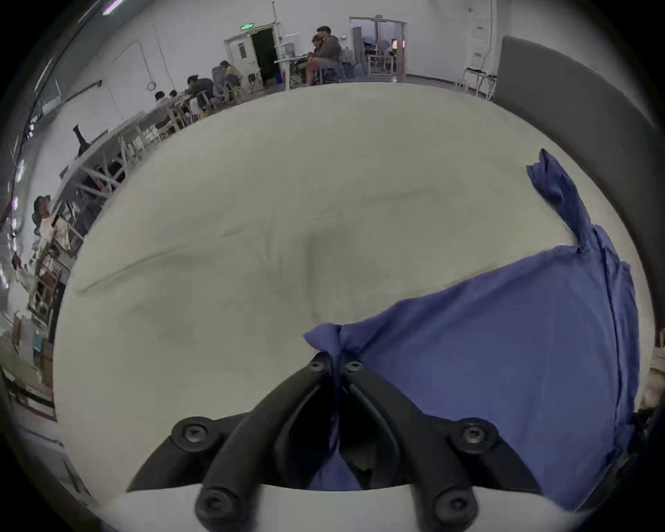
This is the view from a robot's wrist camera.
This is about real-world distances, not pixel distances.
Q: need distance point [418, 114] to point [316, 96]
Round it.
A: Going straight from point [418, 114] to point [316, 96] covers 34 cm.
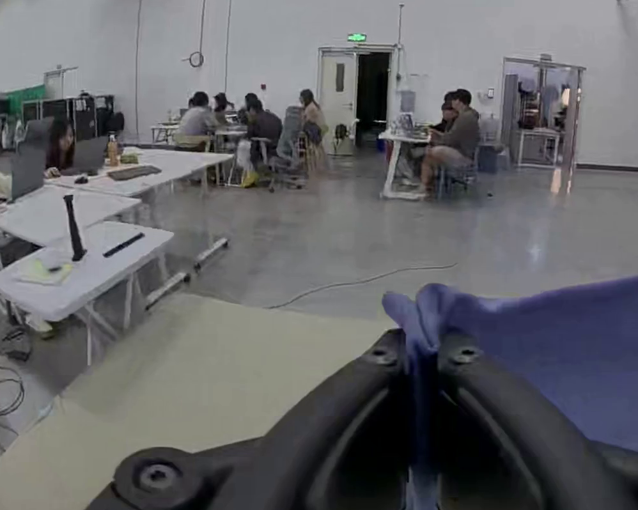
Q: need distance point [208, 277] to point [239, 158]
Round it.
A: Going straight from point [208, 277] to point [239, 158] covers 242 cm.
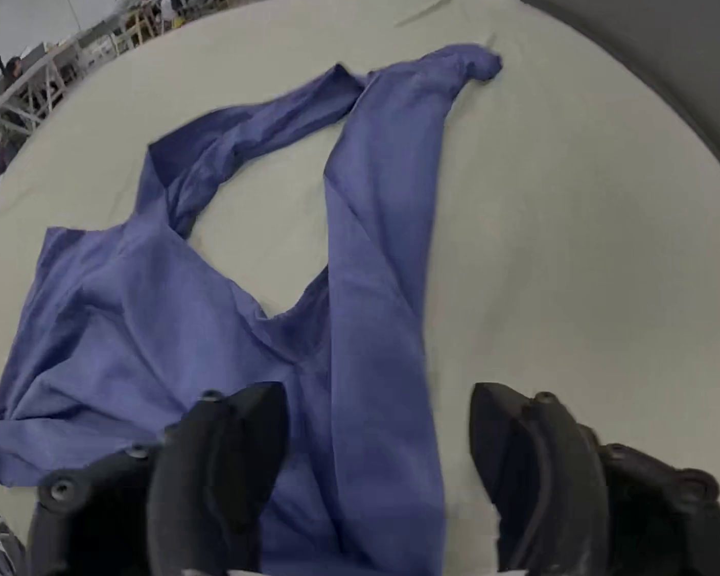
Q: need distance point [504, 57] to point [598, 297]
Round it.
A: Going straight from point [504, 57] to point [598, 297] covers 38 cm.
